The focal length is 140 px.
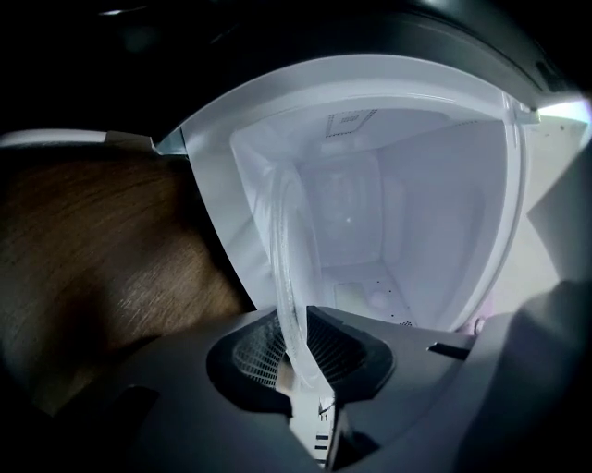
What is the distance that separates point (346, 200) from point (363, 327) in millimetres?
296

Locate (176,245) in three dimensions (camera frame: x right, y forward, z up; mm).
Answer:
(-72, 69, -4)

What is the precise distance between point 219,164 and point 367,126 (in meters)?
0.213

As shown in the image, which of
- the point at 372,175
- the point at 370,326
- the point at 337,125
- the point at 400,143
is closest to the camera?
the point at 370,326

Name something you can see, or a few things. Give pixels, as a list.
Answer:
- glass turntable plate (289, 268)

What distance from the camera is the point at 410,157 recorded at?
0.167m

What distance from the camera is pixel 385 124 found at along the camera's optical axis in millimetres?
136

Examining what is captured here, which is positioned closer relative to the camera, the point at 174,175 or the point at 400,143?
the point at 174,175

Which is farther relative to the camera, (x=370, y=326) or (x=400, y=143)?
(x=400, y=143)

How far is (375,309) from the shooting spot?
8.96 inches

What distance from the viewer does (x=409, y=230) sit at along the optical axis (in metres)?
0.227

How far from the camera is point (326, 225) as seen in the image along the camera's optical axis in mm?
347

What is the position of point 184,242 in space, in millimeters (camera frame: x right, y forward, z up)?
(-71, 75, -2)

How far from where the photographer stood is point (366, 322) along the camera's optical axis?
0.229ft

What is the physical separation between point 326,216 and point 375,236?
0.132 m

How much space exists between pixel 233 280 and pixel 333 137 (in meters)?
0.258

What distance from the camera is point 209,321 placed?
0.270ft

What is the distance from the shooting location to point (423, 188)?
16.8 cm
